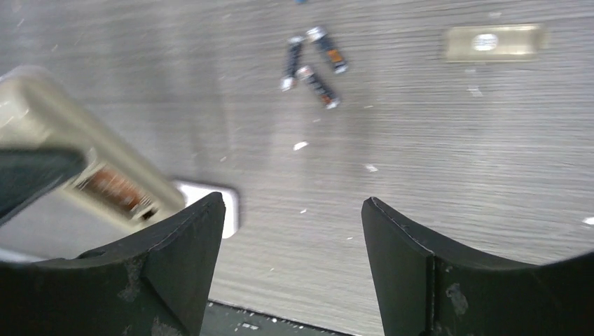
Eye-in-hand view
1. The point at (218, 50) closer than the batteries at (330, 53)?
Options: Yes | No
No
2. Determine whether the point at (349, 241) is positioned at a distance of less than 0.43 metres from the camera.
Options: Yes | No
Yes
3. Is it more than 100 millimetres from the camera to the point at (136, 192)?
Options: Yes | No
Yes
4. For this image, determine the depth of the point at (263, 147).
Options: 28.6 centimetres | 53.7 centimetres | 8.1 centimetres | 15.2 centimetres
28.6 centimetres
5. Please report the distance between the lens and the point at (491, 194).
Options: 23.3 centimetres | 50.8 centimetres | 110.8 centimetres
23.3 centimetres
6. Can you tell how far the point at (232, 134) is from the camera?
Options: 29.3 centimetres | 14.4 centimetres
29.3 centimetres
